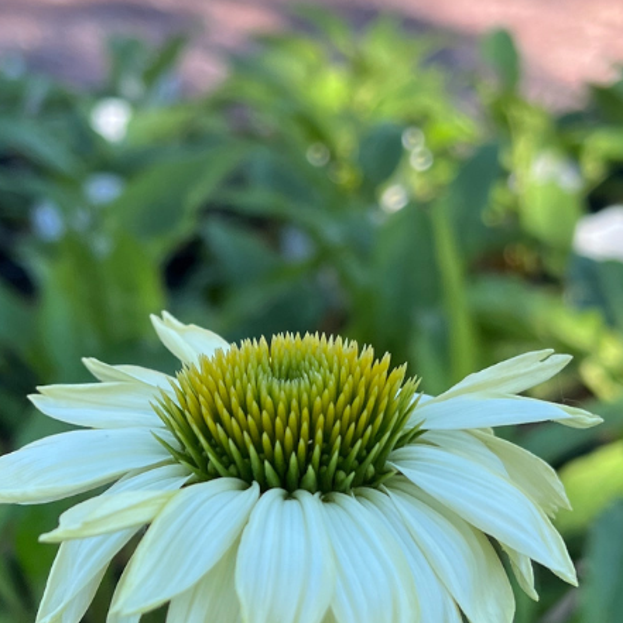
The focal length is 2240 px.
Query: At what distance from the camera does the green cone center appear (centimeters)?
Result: 29.4
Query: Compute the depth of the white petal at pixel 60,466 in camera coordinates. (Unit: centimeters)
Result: 29.8
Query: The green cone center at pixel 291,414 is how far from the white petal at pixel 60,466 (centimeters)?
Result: 3.2
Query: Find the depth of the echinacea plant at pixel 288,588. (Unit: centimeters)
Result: 27.9
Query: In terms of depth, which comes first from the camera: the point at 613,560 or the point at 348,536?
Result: point at 348,536
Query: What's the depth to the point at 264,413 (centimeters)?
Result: 29.5
